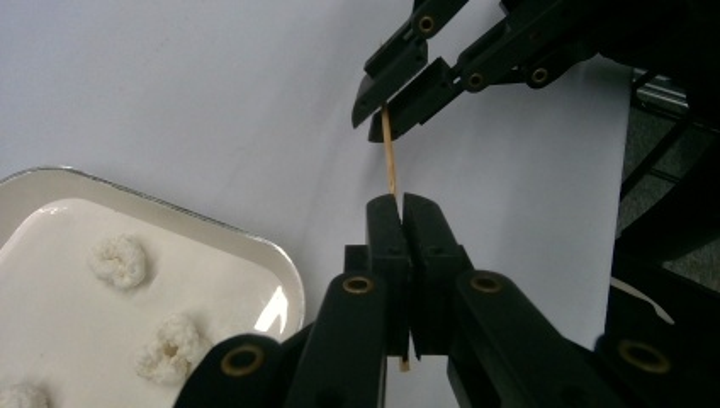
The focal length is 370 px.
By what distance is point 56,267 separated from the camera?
16.2 cm

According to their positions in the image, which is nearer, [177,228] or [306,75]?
[177,228]

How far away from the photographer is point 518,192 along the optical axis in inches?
7.24

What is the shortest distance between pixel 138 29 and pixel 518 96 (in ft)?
0.747

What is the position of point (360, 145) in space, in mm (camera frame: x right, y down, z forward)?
(0, -31, 193)

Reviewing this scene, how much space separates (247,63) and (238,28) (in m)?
0.029

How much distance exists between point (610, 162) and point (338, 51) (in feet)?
0.527

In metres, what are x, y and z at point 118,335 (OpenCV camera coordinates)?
(-0.101, 0.055, 0.152)

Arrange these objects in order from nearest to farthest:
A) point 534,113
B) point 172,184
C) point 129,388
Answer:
point 129,388 < point 172,184 < point 534,113

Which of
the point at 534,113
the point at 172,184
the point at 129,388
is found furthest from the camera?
the point at 534,113

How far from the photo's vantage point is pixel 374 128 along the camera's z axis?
0.159m

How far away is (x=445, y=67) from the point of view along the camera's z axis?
14.4 cm

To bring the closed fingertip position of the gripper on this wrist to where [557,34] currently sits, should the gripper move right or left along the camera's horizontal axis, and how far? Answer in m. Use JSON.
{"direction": "right", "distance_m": 0.059}

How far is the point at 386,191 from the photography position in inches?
7.24

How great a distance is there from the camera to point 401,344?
0.246ft

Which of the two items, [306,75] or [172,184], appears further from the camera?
[306,75]

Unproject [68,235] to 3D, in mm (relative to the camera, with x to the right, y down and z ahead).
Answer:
(-134, 14, 168)

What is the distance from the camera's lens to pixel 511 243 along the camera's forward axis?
0.174m

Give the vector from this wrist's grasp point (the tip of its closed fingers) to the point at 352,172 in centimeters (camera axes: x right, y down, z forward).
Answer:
(-1.4, -2.3, 7.3)

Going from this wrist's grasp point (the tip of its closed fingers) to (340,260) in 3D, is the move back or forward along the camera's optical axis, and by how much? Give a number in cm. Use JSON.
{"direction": "forward", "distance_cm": 5.6}

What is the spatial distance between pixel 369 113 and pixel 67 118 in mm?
167

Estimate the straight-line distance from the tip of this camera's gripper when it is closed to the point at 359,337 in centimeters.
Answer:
6.0

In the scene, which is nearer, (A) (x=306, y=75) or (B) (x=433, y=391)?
(B) (x=433, y=391)

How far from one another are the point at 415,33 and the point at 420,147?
0.068 metres

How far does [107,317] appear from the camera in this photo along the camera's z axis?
0.508ft

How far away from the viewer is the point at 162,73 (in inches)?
8.18
